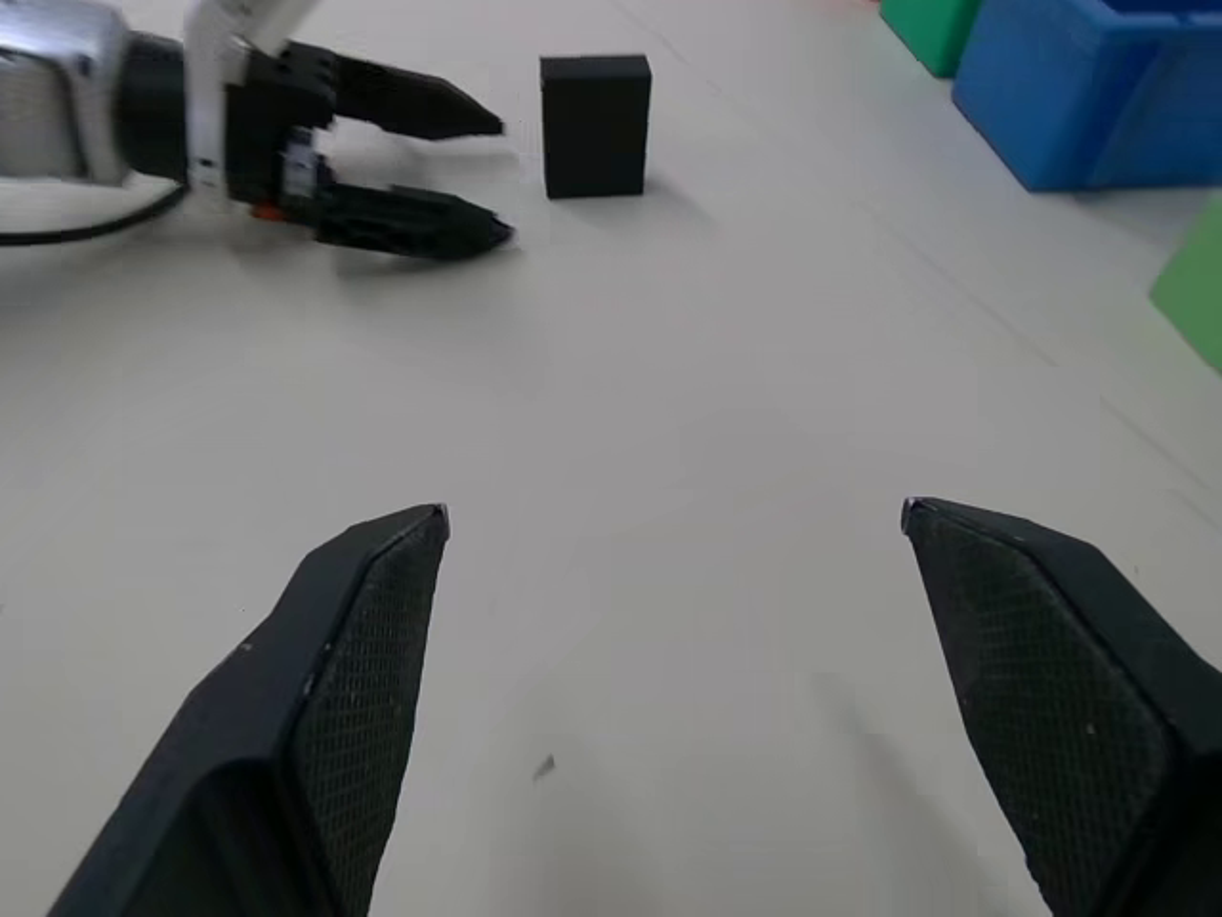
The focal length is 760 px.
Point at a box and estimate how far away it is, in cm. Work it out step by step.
Pixel: (594, 123)
Edges: (544, 128), (649, 125)
Size in the image = sqrt((649 - 544)^2 + (128 - 125)^2) = 105 px
True size ≈ 4.6 cm
Depth = focal length * true size / size in the image = 760 * 4.6 / 105 = 33.3 cm
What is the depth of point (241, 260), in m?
0.315
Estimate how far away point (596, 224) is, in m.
0.336
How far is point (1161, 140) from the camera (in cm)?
34.2
